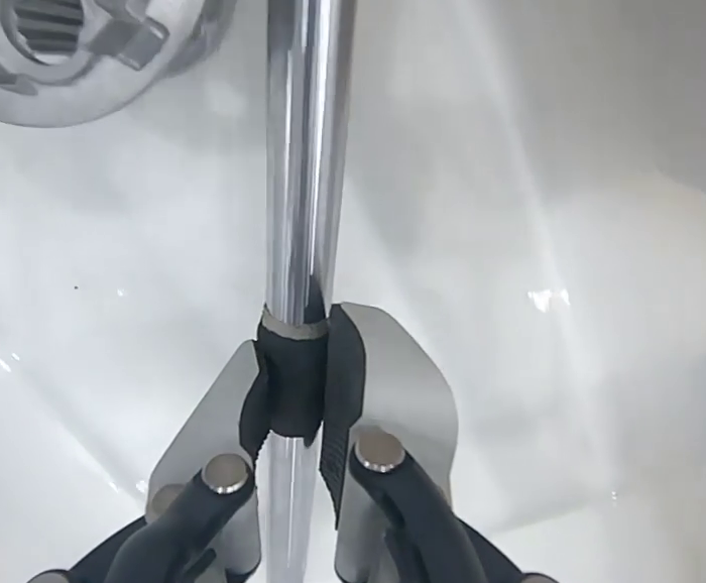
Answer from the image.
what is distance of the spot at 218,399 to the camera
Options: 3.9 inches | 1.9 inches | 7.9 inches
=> 3.9 inches
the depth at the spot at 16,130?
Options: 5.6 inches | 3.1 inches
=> 5.6 inches
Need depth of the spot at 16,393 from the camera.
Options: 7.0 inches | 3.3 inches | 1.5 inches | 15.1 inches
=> 7.0 inches
